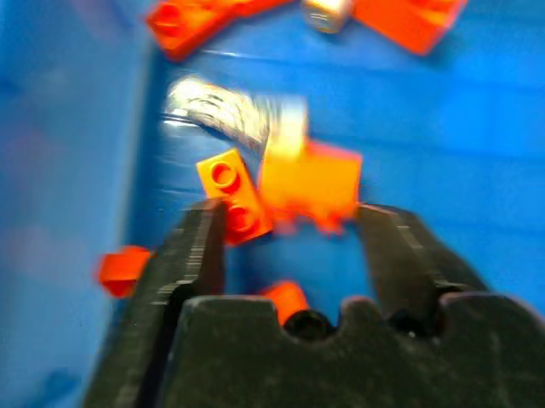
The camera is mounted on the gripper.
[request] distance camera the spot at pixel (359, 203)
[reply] It's 11.4 centimeters away.
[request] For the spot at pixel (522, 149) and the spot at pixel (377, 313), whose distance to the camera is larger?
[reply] The spot at pixel (522, 149).
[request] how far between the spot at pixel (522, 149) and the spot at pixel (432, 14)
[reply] Approximately 5.8 centimeters.
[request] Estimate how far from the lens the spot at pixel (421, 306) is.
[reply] It's roughly 7.1 centimeters from the lens.
